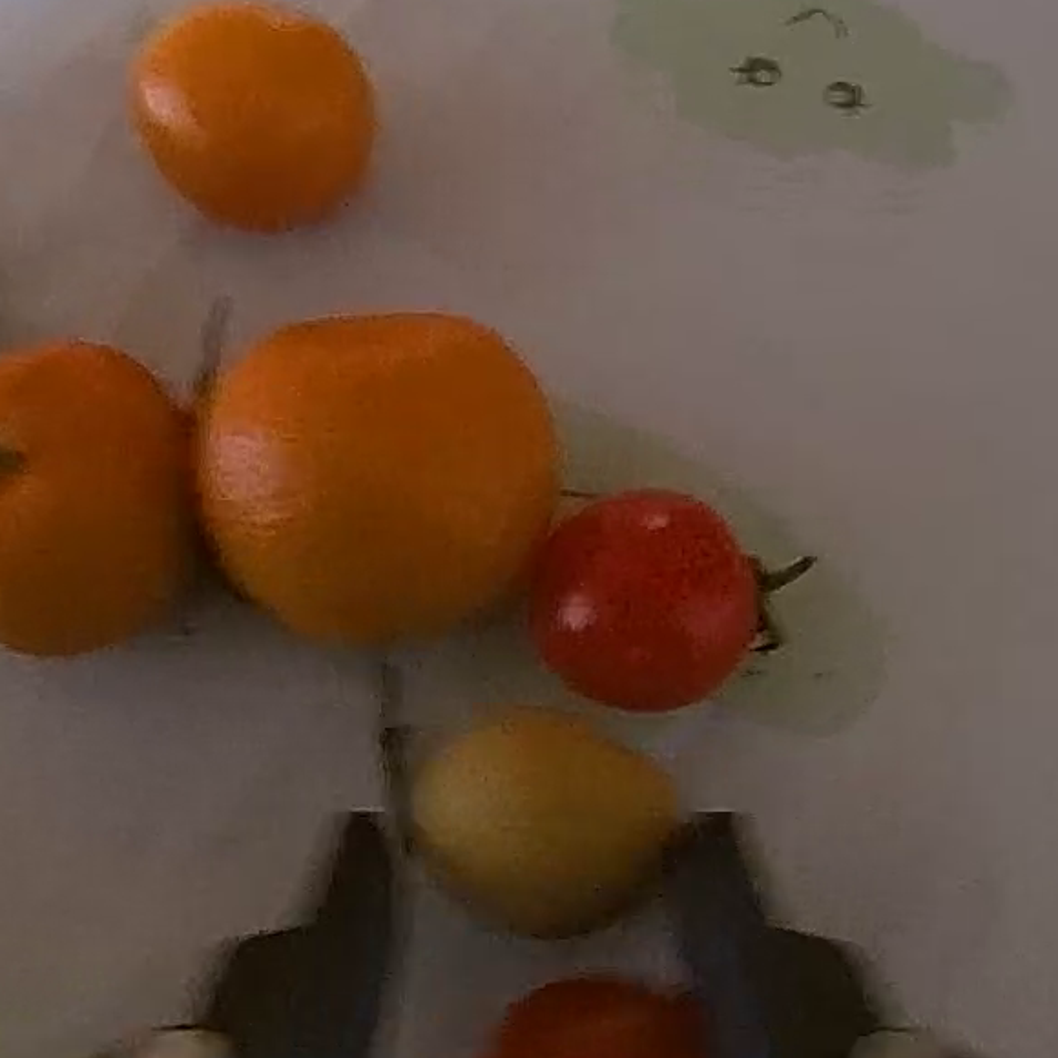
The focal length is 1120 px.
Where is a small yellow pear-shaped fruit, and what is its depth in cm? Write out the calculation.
Pixel: (544, 819)
Opposite edges: (430, 751), (648, 891)
Apparent size = sqrt((648 - 430)^2 + (891 - 751)^2) = 259 px
Actual size ≈ 2.6 cm
Depth = focal length * actual size / apparent size = 1120 * 2.6 / 259 = 11.2 cm
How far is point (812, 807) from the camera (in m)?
0.130
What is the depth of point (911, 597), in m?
0.138
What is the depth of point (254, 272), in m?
0.160
